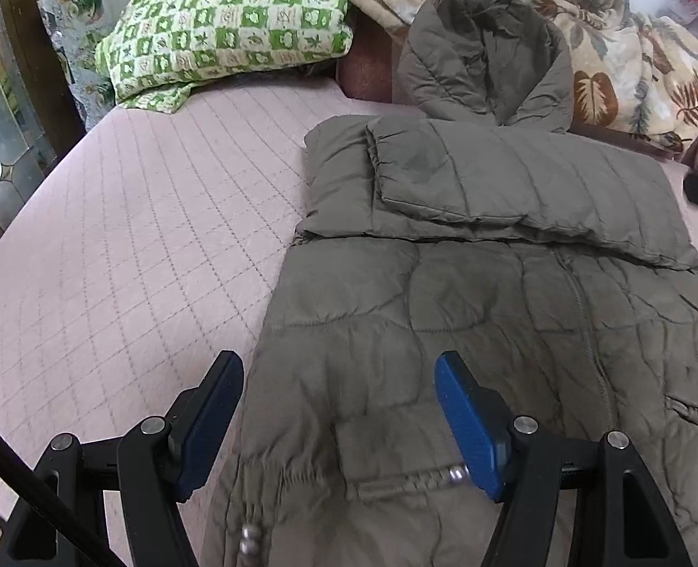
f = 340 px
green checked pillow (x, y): (x=226, y=35)
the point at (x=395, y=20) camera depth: 41 centimeters.
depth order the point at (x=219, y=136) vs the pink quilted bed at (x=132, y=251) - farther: The point at (x=219, y=136).
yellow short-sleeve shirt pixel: Not found.
